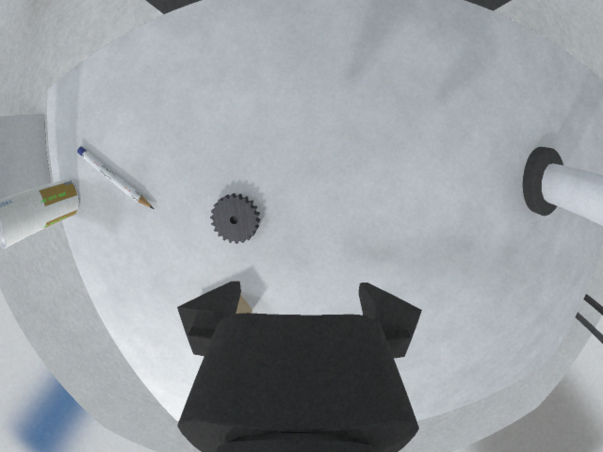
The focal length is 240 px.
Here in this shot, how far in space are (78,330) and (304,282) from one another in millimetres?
2293

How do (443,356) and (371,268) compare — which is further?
(443,356)

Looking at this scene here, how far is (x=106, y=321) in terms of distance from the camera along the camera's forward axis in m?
0.293

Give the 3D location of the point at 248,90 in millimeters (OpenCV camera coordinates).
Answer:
(-48, -122, 188)

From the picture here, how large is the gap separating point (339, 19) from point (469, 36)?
148 mm

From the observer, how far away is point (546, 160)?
0.561 ft

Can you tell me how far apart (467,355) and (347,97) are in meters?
0.427

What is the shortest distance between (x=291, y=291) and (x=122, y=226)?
22.1cm

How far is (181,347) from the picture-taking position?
0.965ft

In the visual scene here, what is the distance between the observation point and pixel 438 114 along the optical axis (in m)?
0.187

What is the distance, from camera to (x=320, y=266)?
0.791ft

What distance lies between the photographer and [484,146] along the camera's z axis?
0.193m

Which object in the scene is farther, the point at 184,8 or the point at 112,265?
the point at 112,265

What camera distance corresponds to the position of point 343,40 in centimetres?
16.9

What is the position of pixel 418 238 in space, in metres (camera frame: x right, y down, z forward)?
(0.123, 0.013, 0.229)

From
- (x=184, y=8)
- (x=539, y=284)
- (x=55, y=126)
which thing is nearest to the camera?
(x=184, y=8)

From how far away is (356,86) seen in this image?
0.604 ft
